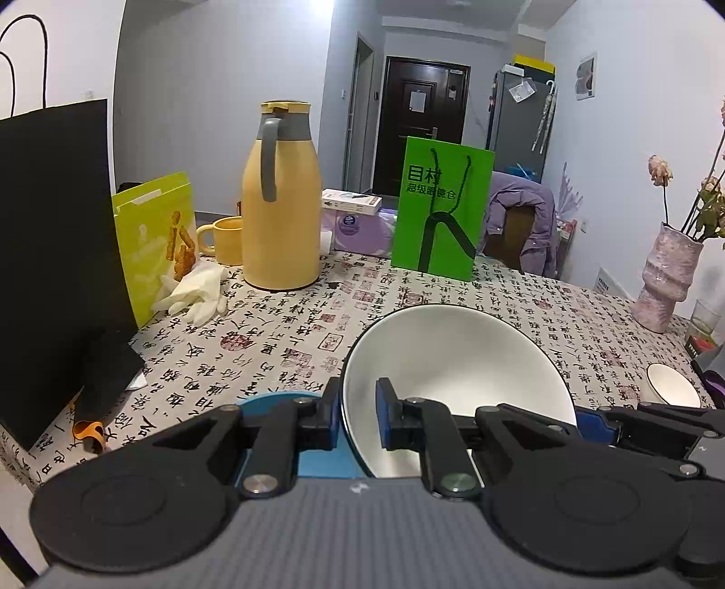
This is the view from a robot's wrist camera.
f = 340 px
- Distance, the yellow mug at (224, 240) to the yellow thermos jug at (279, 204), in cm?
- Roughly 19.5 cm.
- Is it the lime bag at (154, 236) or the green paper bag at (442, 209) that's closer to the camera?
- Closer: the lime bag
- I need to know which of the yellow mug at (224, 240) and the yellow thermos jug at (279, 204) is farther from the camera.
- The yellow mug is the farther one.
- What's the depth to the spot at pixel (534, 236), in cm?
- That's 120.2 cm.
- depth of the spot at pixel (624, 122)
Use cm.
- 121.3 cm or so.
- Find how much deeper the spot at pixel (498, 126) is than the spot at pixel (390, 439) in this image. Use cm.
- It's 255.8 cm deeper.
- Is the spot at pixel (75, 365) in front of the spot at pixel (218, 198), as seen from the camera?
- Yes
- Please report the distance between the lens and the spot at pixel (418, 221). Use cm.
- Roughly 66.3 cm from the viewpoint.
